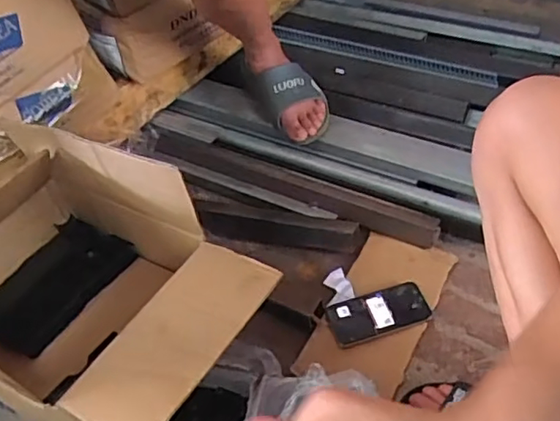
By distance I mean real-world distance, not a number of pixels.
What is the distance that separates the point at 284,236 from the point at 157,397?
37.7 centimetres

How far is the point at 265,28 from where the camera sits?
36.06 inches

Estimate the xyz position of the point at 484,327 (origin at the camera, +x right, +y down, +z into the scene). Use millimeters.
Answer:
(296, 168, 807)

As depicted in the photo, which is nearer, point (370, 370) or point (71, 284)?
point (370, 370)

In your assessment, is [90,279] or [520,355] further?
[90,279]

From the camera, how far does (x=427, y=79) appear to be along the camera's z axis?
1132 mm

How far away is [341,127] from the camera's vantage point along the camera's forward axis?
101.7 centimetres

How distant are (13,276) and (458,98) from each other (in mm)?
835

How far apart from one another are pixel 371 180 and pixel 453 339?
30.6cm

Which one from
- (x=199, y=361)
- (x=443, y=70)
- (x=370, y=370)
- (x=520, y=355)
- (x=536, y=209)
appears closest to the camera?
(x=520, y=355)

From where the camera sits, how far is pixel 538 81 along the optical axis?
53.5cm

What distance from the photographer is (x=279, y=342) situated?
2.682 ft

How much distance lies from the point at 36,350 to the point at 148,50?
0.525 metres

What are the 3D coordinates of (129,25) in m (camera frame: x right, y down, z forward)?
(-0.246, -0.306, 0.974)

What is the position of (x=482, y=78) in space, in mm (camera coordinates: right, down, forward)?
(397, -257, 1095)

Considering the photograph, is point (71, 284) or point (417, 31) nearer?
point (71, 284)

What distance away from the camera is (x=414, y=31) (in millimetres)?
1241

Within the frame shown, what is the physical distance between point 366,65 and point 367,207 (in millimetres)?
380

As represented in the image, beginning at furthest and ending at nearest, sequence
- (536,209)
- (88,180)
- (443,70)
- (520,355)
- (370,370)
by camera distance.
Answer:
(443,70) > (88,180) > (370,370) > (536,209) > (520,355)

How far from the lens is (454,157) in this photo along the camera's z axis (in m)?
0.955

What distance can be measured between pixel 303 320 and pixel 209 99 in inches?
20.92

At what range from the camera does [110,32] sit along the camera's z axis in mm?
991

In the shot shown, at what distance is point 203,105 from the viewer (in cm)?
115.3
